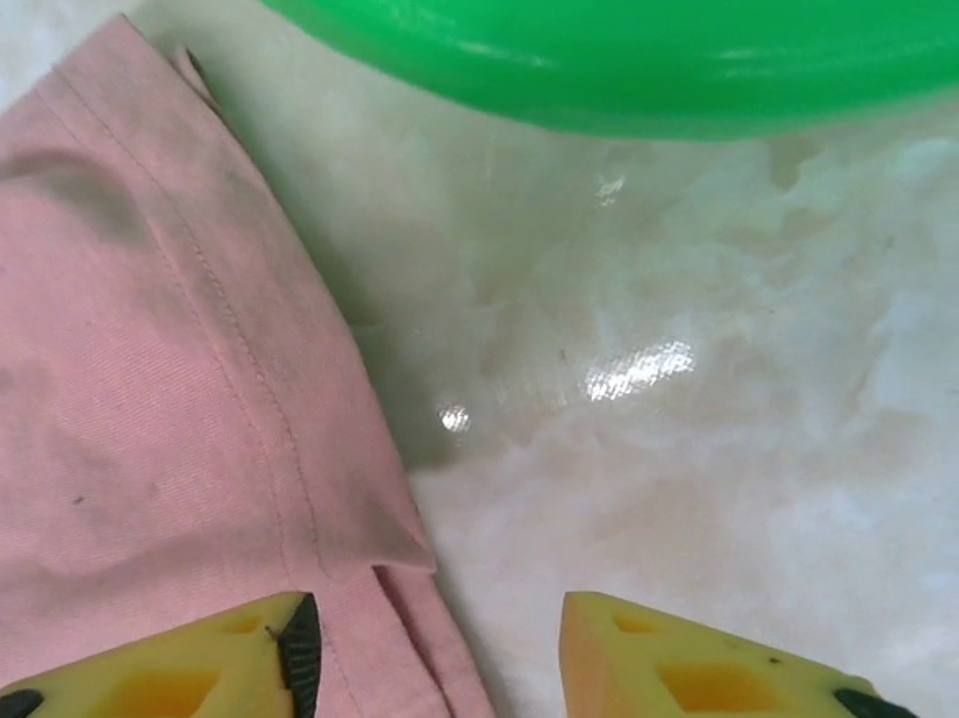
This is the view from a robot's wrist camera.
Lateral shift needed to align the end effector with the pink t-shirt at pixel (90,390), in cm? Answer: Maybe 7.5 centimetres to the left.
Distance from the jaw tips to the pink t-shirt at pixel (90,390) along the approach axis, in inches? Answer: The pink t-shirt at pixel (90,390): 2.2 inches.
